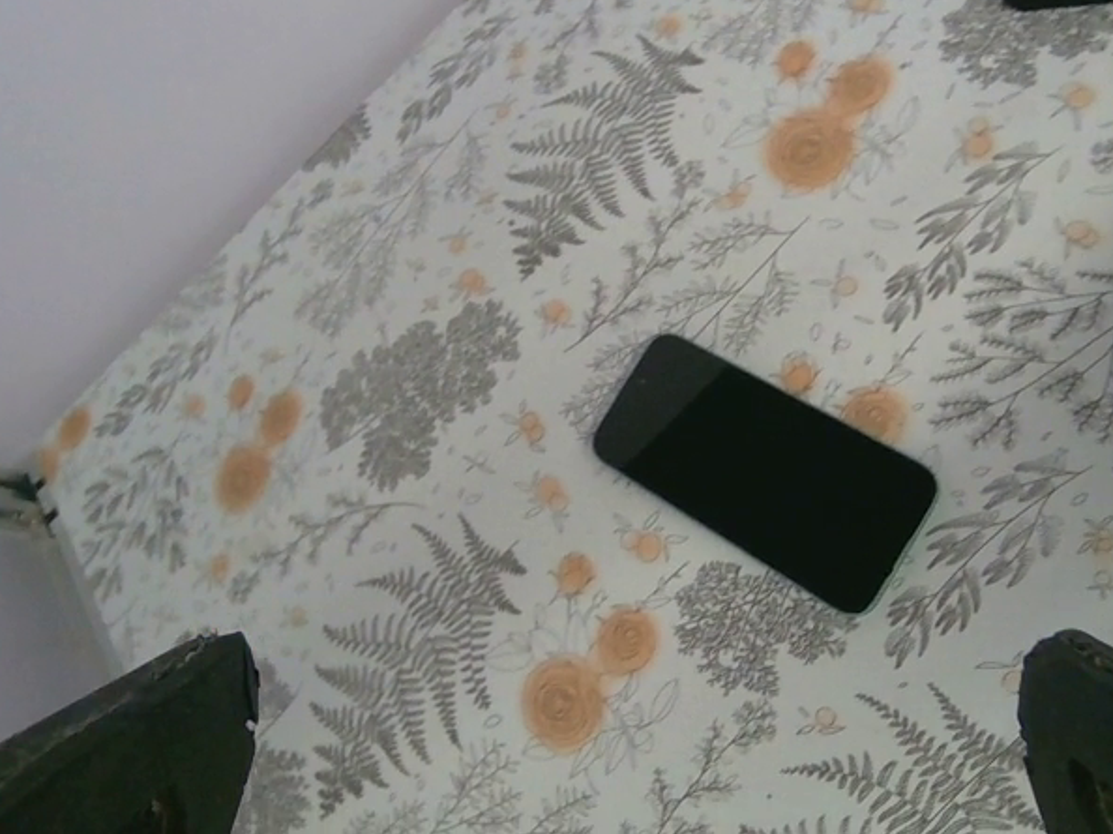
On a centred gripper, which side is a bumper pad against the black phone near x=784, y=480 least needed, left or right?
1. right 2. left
2.
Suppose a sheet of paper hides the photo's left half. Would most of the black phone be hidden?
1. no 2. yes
1.
